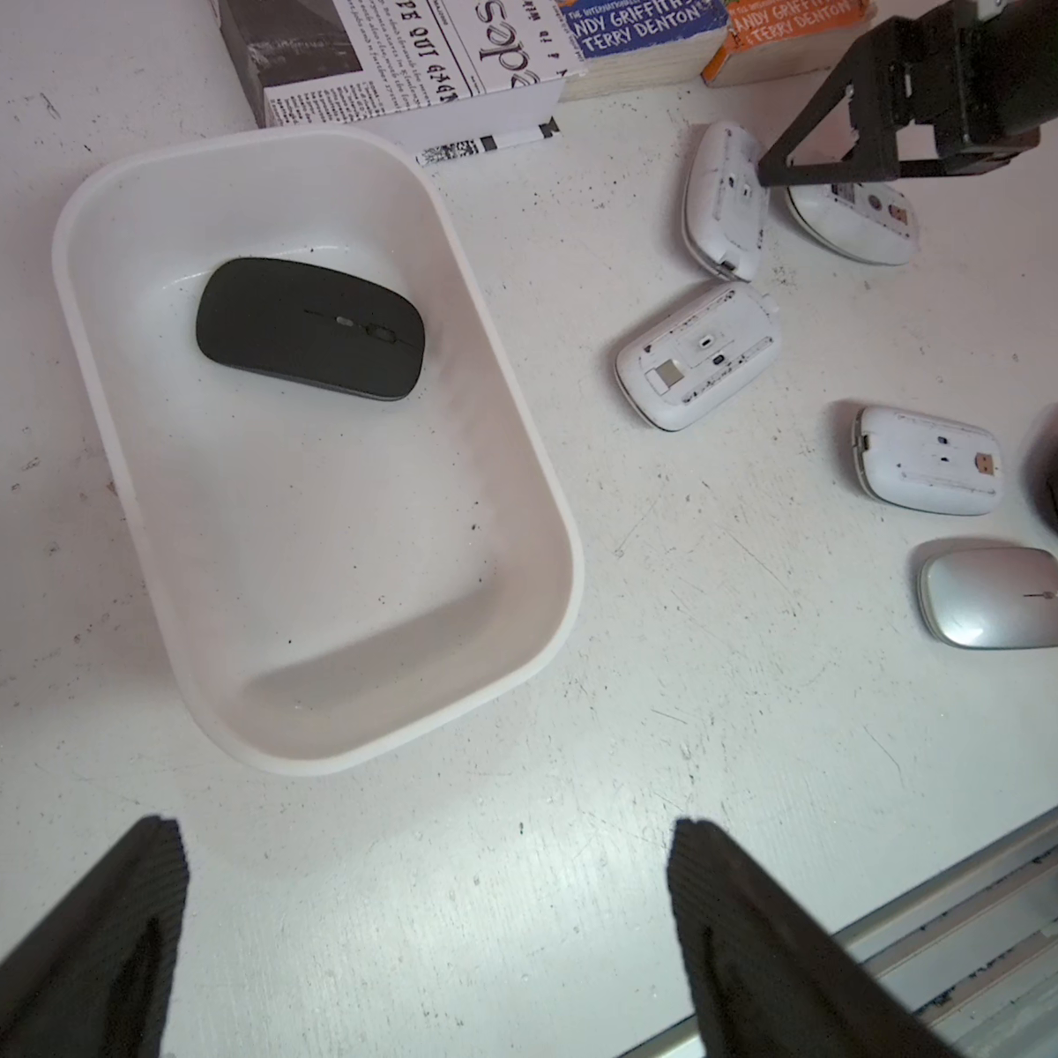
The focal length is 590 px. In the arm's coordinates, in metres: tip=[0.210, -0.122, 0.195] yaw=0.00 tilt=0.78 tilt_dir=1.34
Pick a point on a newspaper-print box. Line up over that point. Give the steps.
Newspaper-print box: pixel (383, 55)
Spot straight below the gripper: (357, 756)
Gap right in the image ≈ -0.004 m
Gap up in the image ≈ 0.330 m
Image right, in the arm's axes = (cos(yaw), sin(yaw)) = (cos(0.00), sin(0.00)) = (1.000, 0.000)
Image up, in the arm's axes = (-sin(yaw), cos(yaw)) = (0.000, 1.000)
Move = gap right × image right + gap up × image up = -0.004 × (1.000, 0.000) + 0.330 × (0.000, 1.000) = (-0.004, 0.330) m
New position = tip + move = (0.210, -0.122) + (-0.004, 0.330) = (0.206, 0.208) m
Distance to move = √((-0.004)² + 0.330²) = 0.330 m
Lined up already (within 0.02 m)? 0.330 ≥ 0.02, so no
